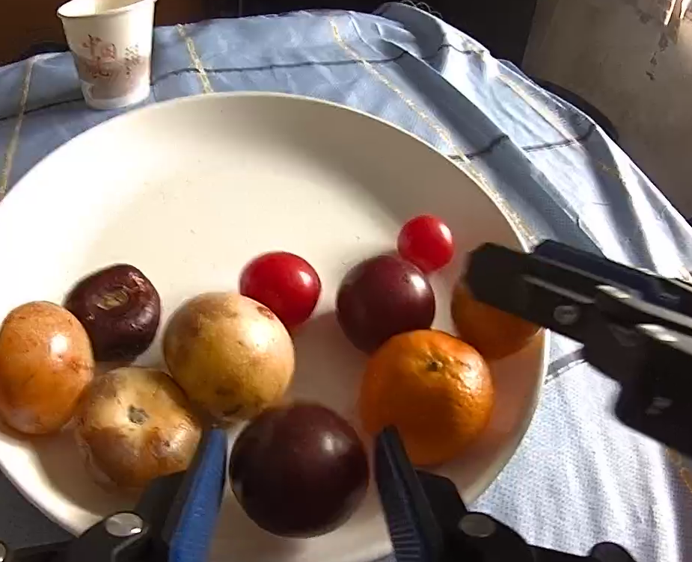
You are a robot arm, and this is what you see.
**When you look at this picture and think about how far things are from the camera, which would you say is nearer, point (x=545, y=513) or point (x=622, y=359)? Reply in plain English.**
I'd say point (x=622, y=359).

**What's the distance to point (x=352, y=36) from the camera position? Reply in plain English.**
Looks like 0.453 metres.

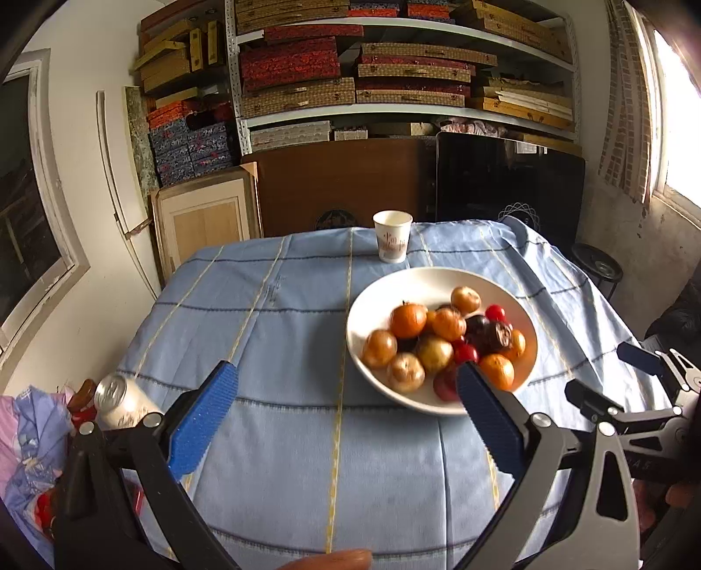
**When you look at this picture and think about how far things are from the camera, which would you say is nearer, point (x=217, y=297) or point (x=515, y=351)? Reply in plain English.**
I'd say point (x=515, y=351).

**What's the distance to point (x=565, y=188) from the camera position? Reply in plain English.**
Looks like 1.051 metres.

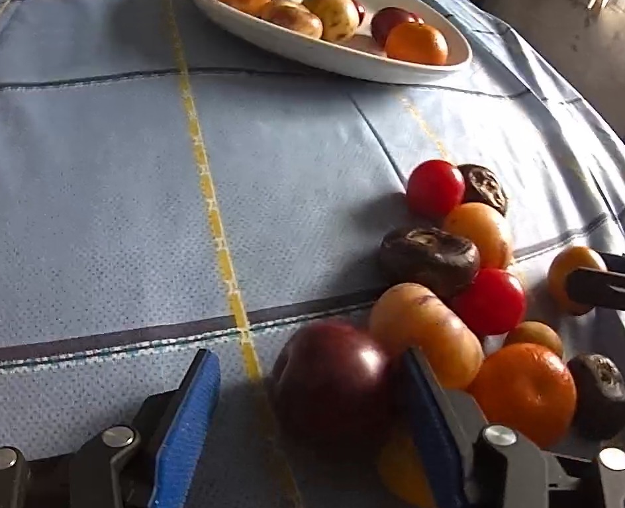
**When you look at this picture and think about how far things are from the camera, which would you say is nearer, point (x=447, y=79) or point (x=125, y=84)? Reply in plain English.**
I'd say point (x=125, y=84).

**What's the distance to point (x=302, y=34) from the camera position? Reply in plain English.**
Looks like 0.219 metres.

